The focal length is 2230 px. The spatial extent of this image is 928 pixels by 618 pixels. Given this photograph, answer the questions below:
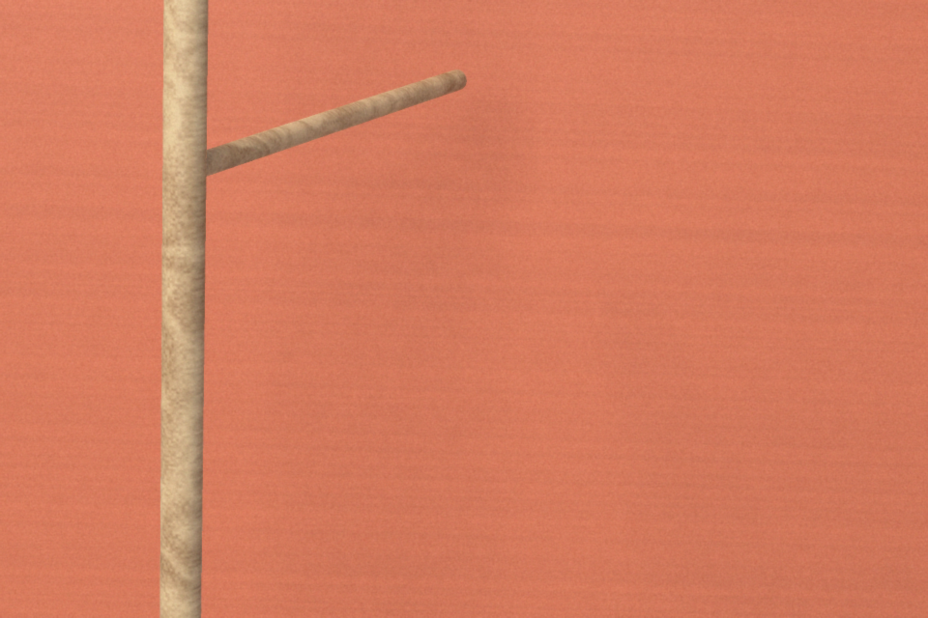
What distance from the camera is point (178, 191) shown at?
23.11 inches

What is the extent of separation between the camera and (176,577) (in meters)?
0.617

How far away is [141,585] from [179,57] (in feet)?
1.061

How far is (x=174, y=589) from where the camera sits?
2.026 ft

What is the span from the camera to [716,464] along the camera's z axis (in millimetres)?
841

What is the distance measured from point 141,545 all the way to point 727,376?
0.229 meters

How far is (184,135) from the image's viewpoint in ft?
1.912

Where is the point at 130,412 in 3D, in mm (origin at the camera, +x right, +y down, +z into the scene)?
(-124, 39, 829)

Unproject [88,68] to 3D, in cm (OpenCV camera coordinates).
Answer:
(-13.3, -8.6, 79.4)

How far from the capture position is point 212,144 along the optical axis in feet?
2.632

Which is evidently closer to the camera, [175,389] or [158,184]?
[175,389]

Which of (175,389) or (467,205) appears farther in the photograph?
(467,205)

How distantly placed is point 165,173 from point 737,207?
0.288 m

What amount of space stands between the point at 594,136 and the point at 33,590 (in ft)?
0.897

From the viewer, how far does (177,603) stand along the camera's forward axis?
61.9 centimetres

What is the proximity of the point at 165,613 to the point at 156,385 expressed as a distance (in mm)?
215

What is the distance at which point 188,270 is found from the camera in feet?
1.946

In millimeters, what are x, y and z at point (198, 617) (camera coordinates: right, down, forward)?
(-74, 86, 624)

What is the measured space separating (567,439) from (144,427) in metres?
0.158

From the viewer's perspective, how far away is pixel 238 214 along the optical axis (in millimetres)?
810

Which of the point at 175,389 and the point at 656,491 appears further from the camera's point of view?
the point at 656,491
